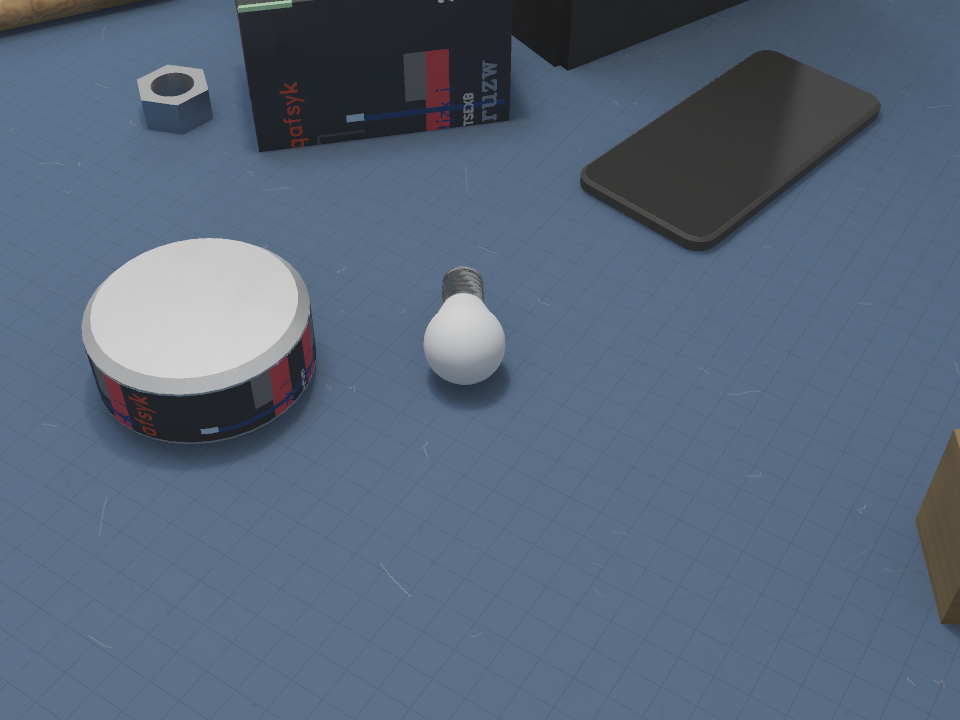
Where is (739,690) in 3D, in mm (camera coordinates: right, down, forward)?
(82, 105, 390)

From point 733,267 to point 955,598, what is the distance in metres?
0.184

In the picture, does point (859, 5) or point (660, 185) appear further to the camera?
point (859, 5)

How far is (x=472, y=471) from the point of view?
1.481 feet

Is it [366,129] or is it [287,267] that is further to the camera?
[366,129]

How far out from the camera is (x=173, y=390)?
43.6 centimetres

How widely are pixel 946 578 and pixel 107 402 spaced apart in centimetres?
30.3

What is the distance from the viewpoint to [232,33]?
0.663 meters

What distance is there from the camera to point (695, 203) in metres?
0.549

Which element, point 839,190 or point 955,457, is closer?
point 955,457

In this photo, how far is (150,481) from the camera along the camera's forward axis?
448 mm

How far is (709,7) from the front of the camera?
0.674 meters

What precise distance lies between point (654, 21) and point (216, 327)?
0.324m

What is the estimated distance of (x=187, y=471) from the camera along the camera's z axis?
45.1cm

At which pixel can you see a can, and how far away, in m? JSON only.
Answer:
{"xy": [200, 340], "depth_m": 0.449}

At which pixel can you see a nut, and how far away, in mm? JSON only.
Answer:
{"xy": [175, 99], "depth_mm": 589}

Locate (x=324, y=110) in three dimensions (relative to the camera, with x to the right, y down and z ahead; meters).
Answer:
(-0.073, -0.117, 0.579)

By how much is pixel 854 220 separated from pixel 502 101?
175mm

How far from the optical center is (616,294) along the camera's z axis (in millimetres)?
519
